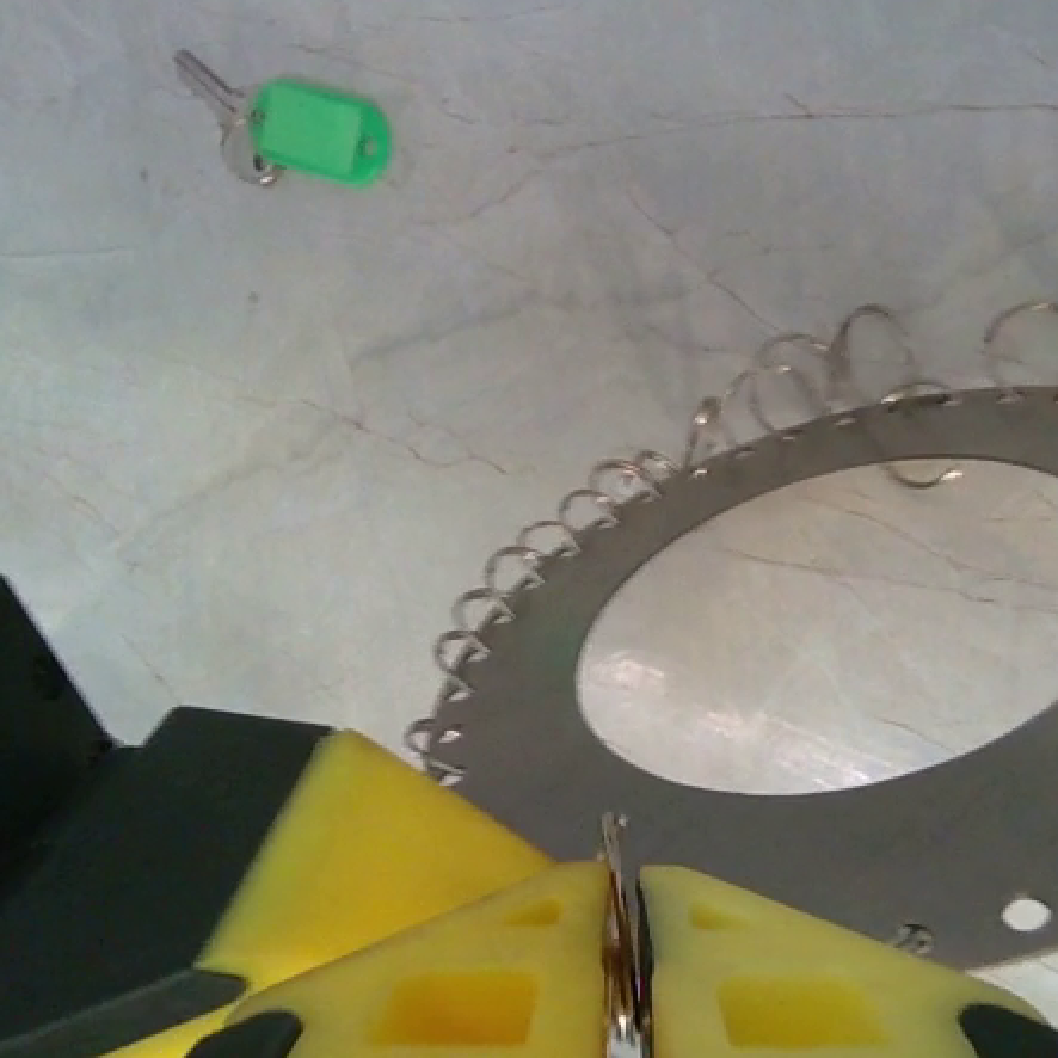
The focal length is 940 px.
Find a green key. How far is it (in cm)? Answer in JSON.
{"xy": [311, 127], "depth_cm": 25.8}
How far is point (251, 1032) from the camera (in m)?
0.062
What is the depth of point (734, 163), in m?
0.212
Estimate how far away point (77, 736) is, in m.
0.135
